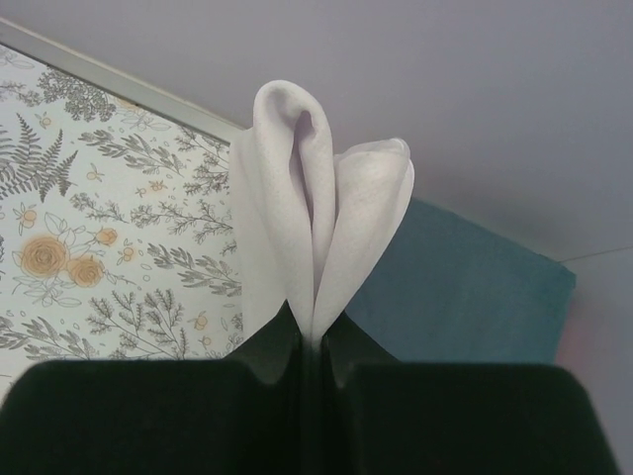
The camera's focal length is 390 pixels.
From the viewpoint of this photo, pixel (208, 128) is 431 mm away.
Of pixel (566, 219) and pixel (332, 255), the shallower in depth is pixel (332, 255).
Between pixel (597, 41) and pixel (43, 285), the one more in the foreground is pixel (597, 41).
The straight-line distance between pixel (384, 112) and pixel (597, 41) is 155 mm.
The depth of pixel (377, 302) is 341 mm.
